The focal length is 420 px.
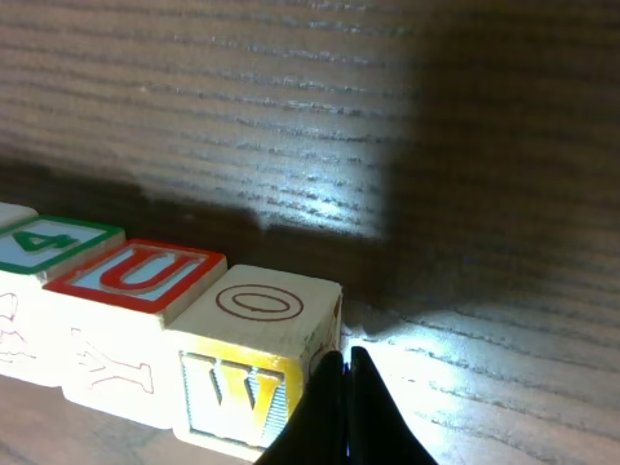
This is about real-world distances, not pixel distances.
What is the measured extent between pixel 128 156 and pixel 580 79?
100 millimetres

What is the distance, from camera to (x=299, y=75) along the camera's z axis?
0.283ft

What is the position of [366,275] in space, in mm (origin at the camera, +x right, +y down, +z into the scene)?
(13, 10, 98)

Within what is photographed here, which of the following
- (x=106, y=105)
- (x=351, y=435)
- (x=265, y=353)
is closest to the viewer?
(x=351, y=435)

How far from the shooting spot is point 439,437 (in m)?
0.109

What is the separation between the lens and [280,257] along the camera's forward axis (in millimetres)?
104

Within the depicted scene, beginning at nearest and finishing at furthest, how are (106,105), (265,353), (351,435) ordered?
(351,435), (265,353), (106,105)

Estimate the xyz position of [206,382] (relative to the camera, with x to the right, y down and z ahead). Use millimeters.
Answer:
(-21, 31, 89)

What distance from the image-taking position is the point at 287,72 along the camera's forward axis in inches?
3.42

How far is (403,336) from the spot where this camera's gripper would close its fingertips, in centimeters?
2.0

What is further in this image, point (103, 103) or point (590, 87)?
point (103, 103)

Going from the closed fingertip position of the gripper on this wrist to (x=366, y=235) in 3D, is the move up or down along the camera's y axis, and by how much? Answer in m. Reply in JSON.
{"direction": "up", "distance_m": 0.034}

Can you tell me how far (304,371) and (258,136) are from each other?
5.1cm

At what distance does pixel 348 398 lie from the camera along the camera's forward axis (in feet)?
0.242

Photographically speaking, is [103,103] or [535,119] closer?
[535,119]

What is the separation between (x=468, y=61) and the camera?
76 millimetres

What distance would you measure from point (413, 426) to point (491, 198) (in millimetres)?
65

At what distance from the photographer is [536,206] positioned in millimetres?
81

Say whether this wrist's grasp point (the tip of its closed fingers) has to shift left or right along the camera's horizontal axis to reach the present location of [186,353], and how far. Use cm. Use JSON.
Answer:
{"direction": "left", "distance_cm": 3.1}

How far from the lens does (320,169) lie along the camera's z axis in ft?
0.303

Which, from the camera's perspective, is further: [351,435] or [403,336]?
[403,336]

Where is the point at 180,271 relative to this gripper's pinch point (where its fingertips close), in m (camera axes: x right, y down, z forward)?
(-0.036, -0.025, 0.006)

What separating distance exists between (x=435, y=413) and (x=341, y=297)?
1.58 inches

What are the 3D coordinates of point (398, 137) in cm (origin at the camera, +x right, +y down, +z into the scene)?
(1.8, -1.9, 8.5)

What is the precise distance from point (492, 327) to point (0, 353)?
11.6 cm

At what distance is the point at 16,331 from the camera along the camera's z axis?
99mm
